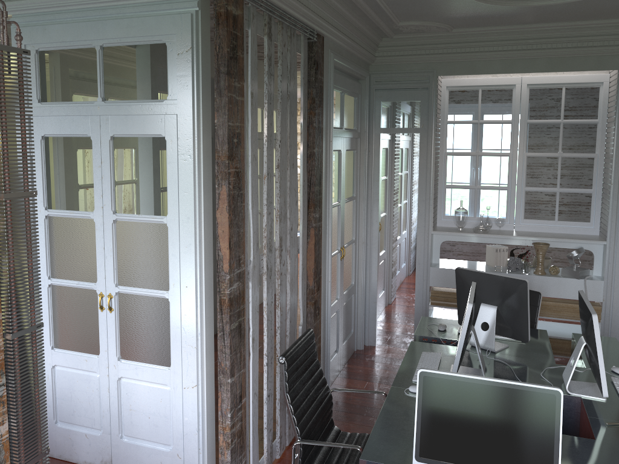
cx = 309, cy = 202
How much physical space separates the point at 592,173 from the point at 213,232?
371cm

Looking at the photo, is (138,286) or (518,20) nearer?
(138,286)

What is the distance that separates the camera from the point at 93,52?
3049mm

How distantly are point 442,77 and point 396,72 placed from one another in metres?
0.54

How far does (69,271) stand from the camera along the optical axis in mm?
3269

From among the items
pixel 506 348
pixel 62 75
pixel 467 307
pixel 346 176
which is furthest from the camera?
pixel 346 176

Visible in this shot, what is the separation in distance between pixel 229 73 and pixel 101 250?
1394 millimetres

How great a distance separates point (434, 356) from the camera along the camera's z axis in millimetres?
3255

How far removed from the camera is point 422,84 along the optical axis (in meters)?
4.97

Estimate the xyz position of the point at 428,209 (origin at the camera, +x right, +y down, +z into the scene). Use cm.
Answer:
(113, 7, 507)

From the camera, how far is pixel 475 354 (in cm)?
332

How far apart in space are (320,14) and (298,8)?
0.40m

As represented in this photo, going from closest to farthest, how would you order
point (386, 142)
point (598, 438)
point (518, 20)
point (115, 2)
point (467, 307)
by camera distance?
point (598, 438) → point (467, 307) → point (115, 2) → point (518, 20) → point (386, 142)

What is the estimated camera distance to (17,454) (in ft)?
5.04

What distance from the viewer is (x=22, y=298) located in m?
1.52

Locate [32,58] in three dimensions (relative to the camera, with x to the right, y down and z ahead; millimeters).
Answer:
(-1643, -851, 3179)

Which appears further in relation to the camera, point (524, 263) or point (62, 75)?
point (524, 263)

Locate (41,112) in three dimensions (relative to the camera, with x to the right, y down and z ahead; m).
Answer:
(-1.60, -0.54, 3.18)

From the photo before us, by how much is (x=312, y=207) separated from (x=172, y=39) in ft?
4.88

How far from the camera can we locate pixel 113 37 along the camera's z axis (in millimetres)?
2965

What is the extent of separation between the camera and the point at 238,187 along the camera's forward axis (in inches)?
104

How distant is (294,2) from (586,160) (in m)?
3.34

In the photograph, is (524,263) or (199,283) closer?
(199,283)
